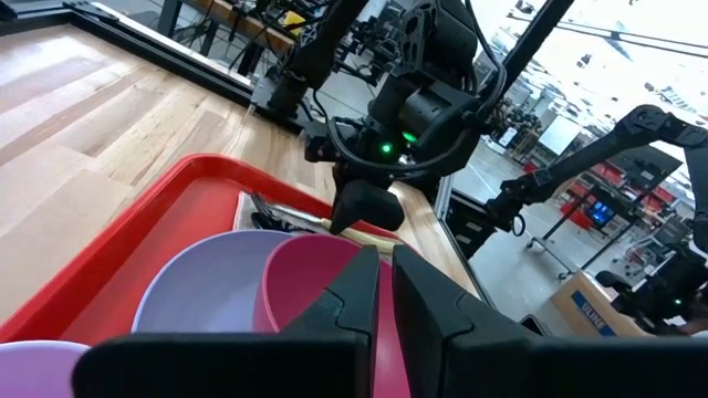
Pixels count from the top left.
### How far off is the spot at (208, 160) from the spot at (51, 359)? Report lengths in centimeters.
Approx. 32.0 centimeters.

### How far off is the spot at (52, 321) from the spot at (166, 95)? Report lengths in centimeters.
Approx. 43.0 centimeters.

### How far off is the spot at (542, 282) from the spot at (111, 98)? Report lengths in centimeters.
Approx. 363.4 centimeters.

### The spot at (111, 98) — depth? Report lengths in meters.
Approx. 0.466 meters.

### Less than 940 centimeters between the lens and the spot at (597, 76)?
Yes.

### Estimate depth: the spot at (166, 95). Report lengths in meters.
Approx. 0.555 meters.

